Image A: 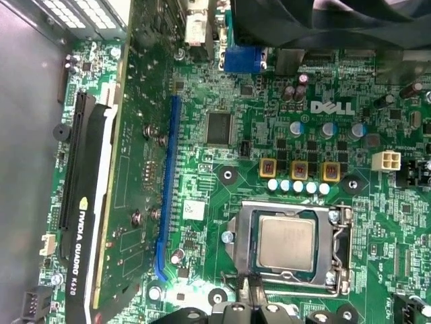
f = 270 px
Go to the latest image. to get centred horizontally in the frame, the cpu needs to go left.
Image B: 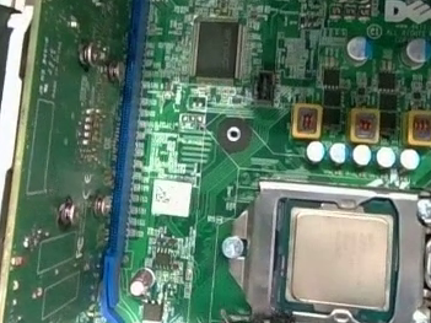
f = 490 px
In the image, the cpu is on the right.
